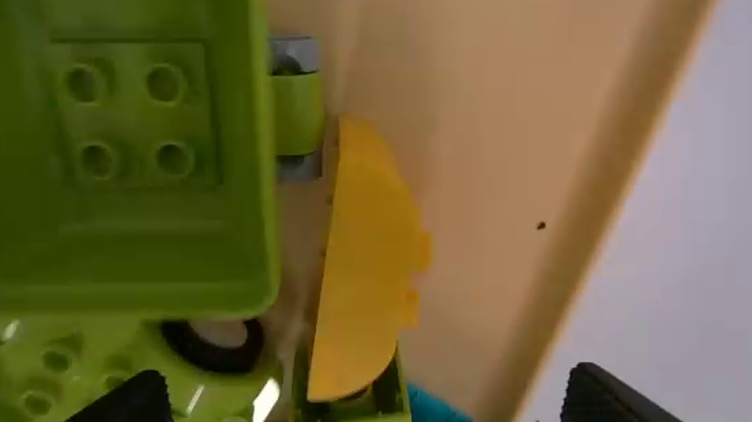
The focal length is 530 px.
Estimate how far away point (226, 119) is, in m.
0.11
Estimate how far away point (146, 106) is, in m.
0.11
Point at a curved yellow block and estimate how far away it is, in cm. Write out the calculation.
Pixel: (376, 245)
Edges: (326, 258), (422, 270)
Span in the image = √((422 − 326)² + (270 − 258)²) = 97 px
True span ≈ 2.2 cm
Distance = focal length × true span / span in the image = 530 × 2.2 / 97 = 12.0 cm
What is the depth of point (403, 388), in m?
0.15
